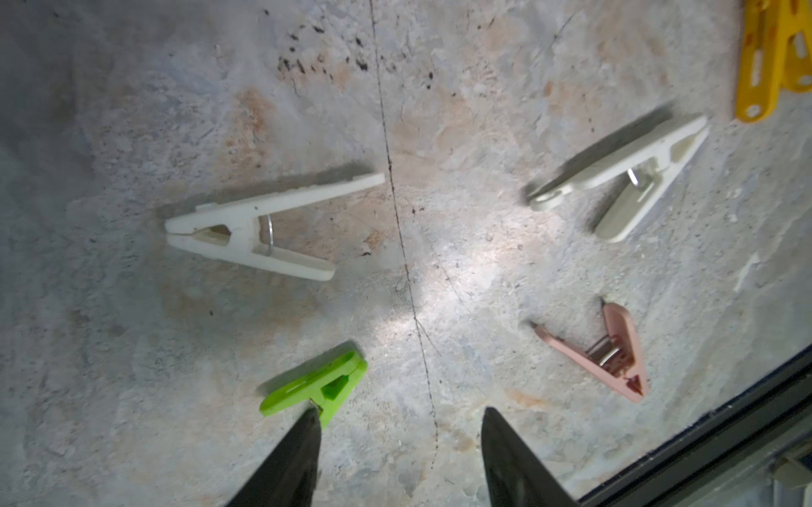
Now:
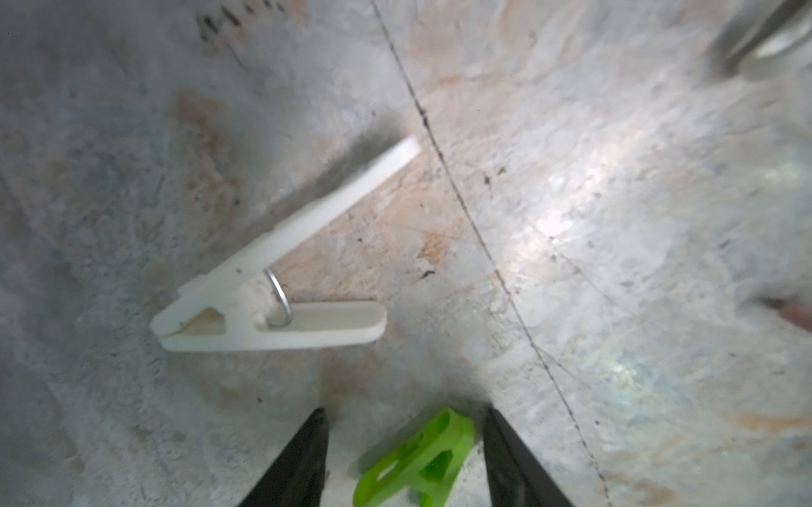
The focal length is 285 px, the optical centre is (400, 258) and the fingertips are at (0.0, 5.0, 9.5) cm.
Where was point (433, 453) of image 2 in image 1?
[335, 375]
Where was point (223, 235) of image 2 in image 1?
[237, 183]
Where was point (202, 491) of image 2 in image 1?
[114, 388]
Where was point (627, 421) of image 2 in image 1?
[457, 383]
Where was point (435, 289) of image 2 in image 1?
[367, 265]
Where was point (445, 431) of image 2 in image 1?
[348, 361]
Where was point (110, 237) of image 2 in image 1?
[145, 151]
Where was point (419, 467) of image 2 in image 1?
[322, 384]
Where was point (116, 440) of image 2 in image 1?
[46, 320]
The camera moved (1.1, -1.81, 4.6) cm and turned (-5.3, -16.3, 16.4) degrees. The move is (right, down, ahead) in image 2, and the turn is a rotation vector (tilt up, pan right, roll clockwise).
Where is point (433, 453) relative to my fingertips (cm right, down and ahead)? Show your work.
Same point in image 1: (335, 375)
Lens distortion: small
Corrected for the turn = (335, 375) rotated by (5.3, 16.3, -16.4) degrees = (447, 346)
Shift in y = 346 − 453 = -107 px
Pixels from centre = 346 − 258 = 88 px
Depth = (focal length × move down − pixels from centre × move ahead) ÷ shift = (285 × (-1.81) − 88 × 4.6) ÷ (-107) = (-515.85 − 404.8) ÷ (-107) = -920.65 ÷ (-107) = 8.6 cm
Right of the camera ≈ 1.0 cm
Down from the camera ≈ 5.5 cm
From the fingertips = (right, down, depth) − fingertips = (1.0, 5.5, 8.6) − (0.0, 5.0, 9.5) = (1.0, 0.5, -0.9) cm
Would closing now pinch that exact spot? yes
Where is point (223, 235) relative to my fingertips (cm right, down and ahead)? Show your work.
Same point in image 1: (237, 183)
Lens distortion: small
Corrected for the turn = (237, 183) rotated by (5.3, 16.3, -16.4) degrees = (313, 199)
Shift in x = 313 − 223 = 90 px
Pixels from centre = 313 − 400 = -87 px
Depth = (focal length × move right − pixels from centre × move ahead) ÷ shift = (285 × 1.1 − (-87) × 4.6) ÷ 90 = (313.5 − (-400.2)) ÷ 90 = 713.7 ÷ 90 = 7.9 cm
Right of the camera = (x − centre x) × depth ÷ focal length = (223 − 400) × 7.9 ÷ 285 = -4.9 cm
Down from the camera = (y − centre y) × depth ÷ focal length = (235 − 258) × 7.9 ÷ 285 = -0.6 cm
From the fingertips = (right, down, depth) − fingertips = (-4.9, -0.6, 7.9) − (0.0, 5.0, 9.5) = (-4.9, -5.6, -1.6) cm
Would closing now pinch that exact spot? no
